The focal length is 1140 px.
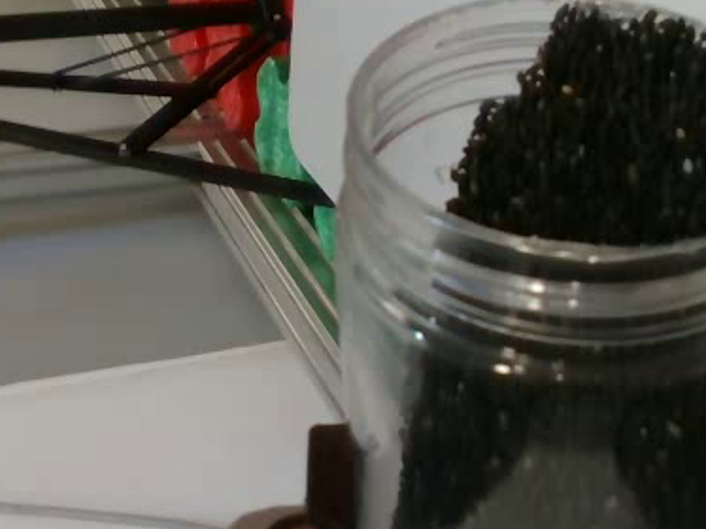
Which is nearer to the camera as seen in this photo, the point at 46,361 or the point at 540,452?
the point at 540,452

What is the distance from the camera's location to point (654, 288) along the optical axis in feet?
0.425

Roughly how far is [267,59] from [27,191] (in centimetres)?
28.7

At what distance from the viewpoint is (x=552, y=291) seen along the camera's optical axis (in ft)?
0.426

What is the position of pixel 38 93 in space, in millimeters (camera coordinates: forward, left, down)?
(1349, 373, -203)

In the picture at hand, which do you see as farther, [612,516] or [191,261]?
[191,261]

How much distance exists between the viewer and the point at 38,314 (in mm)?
1013

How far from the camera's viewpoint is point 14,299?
1.029 meters

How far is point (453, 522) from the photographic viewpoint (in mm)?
151

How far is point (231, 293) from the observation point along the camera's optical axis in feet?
3.514

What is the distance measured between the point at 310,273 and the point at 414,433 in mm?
821

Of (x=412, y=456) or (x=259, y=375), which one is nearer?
(x=412, y=456)

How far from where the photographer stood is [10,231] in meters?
1.118

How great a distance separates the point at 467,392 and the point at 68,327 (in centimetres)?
90.3

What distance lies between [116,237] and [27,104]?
276 mm

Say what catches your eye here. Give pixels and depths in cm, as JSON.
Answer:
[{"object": "jar", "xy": [561, 318], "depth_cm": 13.1}]

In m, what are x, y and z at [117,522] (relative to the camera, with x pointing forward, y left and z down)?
(0.805, 0.167, 0.183)

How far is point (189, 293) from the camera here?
1.066m
